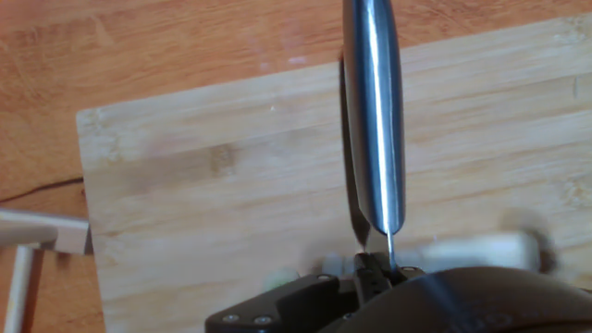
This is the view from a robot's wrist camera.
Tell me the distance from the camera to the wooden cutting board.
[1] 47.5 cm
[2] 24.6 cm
2
